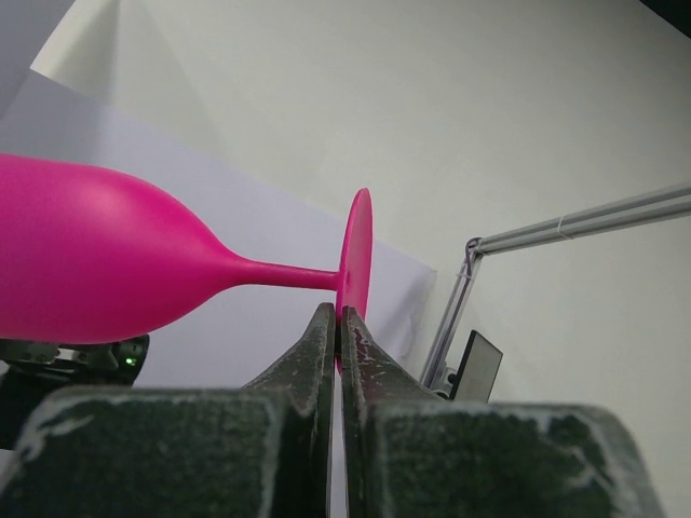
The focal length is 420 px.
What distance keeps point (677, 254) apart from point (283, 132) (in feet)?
4.093

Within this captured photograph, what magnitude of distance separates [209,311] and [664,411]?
129.0 cm

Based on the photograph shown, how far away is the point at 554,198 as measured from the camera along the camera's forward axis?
1.207 m

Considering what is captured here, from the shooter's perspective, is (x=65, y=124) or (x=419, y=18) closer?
(x=65, y=124)

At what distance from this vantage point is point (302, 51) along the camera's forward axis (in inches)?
41.60

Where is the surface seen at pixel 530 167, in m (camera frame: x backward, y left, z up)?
(-1.198, -0.532, 0.268)

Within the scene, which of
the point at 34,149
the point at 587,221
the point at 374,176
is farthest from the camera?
the point at 374,176

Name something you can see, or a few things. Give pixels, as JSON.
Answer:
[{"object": "pink wine glass", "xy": [98, 271]}]

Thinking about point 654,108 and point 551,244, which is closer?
point 551,244

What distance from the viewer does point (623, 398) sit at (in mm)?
1170

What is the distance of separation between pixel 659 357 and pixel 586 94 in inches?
32.24

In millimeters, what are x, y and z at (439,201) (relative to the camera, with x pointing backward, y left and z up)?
(-1112, -252, 159)

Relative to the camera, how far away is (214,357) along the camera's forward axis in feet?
2.890

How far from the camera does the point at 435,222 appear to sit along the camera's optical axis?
43.38 inches

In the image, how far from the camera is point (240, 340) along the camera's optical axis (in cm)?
89.9

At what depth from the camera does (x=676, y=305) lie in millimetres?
1266

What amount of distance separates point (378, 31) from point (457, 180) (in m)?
0.454

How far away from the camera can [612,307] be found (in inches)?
47.23
